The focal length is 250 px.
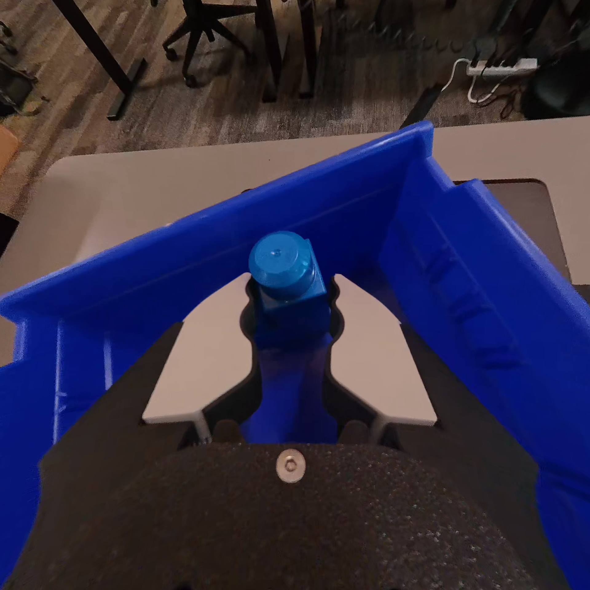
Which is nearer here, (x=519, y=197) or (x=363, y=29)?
(x=519, y=197)

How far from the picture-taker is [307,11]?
1.18m

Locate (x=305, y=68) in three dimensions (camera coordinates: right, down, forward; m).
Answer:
(0.058, -1.267, 1.383)

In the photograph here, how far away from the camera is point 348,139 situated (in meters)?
0.24

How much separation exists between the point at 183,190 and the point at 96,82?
2427 millimetres

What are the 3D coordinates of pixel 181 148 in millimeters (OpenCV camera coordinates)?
(-130, -167, 283)

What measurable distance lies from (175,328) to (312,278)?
61 millimetres

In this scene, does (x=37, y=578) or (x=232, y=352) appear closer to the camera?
(x=37, y=578)

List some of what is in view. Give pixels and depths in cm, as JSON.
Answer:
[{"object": "deep blue plastic bin", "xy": [223, 230], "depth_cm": 11.7}, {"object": "light blue one-stud plastic block", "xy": [287, 281], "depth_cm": 10.3}]

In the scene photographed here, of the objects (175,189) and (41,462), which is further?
(175,189)

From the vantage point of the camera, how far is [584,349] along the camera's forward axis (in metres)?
0.07

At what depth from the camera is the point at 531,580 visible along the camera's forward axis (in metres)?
0.04

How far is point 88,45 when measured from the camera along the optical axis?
4.587ft

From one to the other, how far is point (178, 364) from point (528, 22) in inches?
78.35

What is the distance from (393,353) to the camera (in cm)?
8.0

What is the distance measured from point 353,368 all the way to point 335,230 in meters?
0.09

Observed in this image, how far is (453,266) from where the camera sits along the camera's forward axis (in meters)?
0.11

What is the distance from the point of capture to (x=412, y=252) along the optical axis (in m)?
0.14
